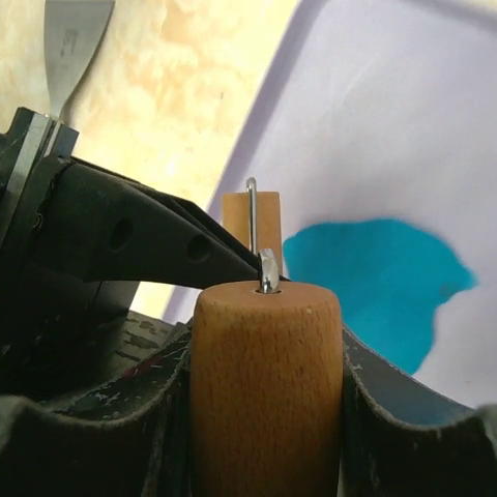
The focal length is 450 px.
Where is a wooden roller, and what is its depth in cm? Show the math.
Position in the image: (267, 335)
Endpoints: (189, 388), (341, 388)
Span in pixels = 341 - 189 = 152 px
Physical span ≈ 2.7 cm
Depth = focal length · physical span / span in pixels = 450 · 2.7 / 152 = 8.0 cm
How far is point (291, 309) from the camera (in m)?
0.082
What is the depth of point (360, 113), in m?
0.257
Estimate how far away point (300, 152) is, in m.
0.277
